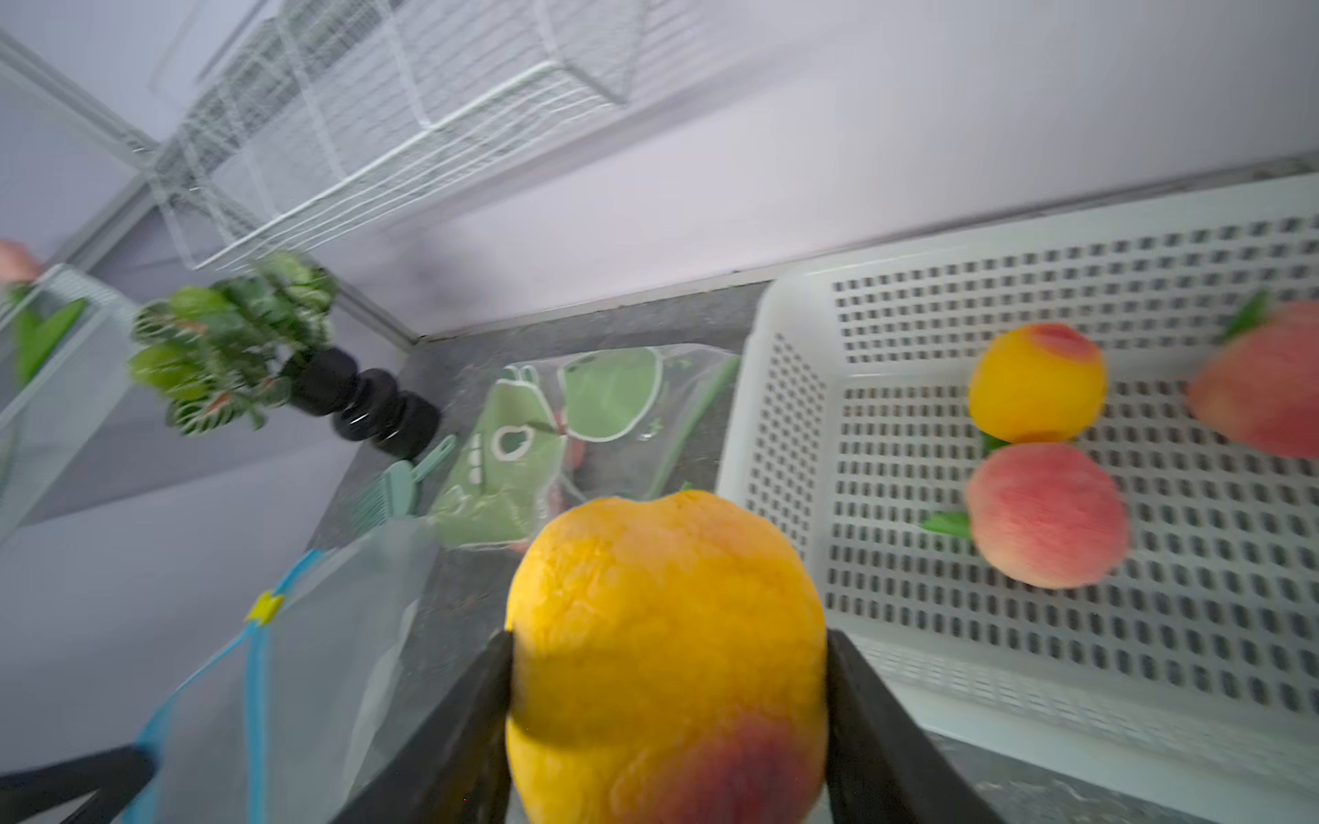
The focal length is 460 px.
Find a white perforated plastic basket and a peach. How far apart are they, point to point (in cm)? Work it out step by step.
White perforated plastic basket: pixel (1142, 682), depth ≈ 24.1 cm
Peach: pixel (1051, 530), depth ≈ 23.5 cm
Offset in the image plane ≈ 9.2 cm
Depth offset = 24.1 - 23.5 = 0.6 cm
Straight-line distance = sqrt(offset in the image plane^2 + depth offset^2) = sqrt(9.2^2 + 0.6^2) = 9.2 cm
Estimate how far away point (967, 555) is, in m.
0.302
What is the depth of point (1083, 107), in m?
0.324
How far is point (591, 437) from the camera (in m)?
0.412
